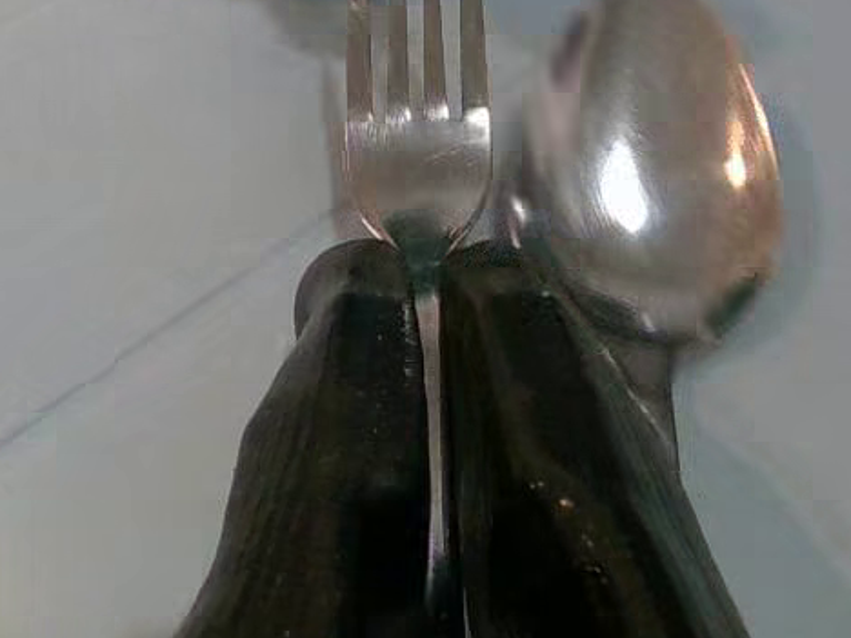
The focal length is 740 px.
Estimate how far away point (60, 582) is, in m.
0.097
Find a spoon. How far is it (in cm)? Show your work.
Location: (640, 197)
Opposite edges: (520, 152), (770, 270)
Size in pixels = sqrt((770 - 520)^2 + (270 - 152)^2) = 276 px
Physical size: about 3.8 cm
Distance from the camera = focal length * physical size / size in pixels = 740 * 3.8 / 276 = 10.2 cm
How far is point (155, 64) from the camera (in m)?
0.157
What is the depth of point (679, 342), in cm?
10.0
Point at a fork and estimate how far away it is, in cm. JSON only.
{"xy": [417, 164], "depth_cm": 11.3}
